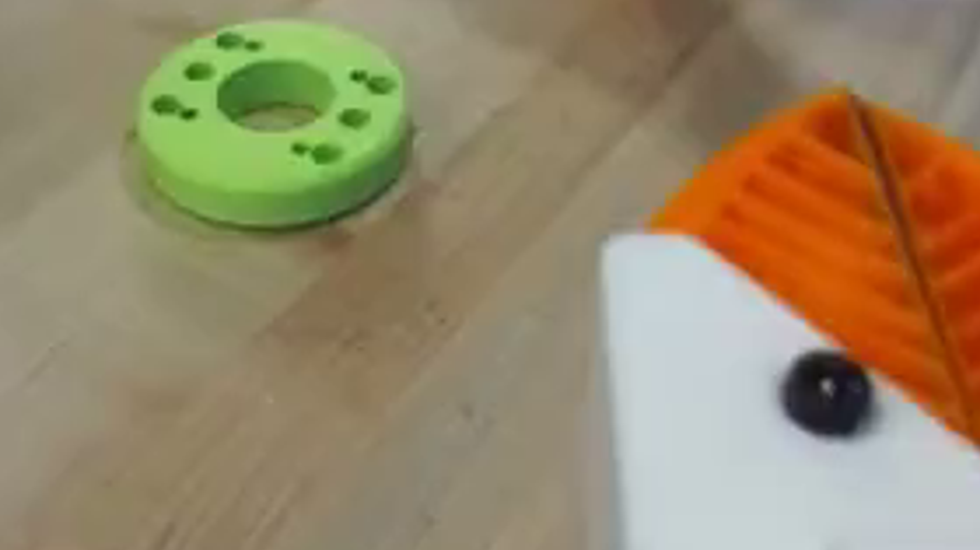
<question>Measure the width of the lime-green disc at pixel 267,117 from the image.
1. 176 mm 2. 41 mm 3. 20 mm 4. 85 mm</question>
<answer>4</answer>
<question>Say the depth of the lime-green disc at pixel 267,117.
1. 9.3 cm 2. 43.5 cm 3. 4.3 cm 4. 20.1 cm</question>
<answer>2</answer>
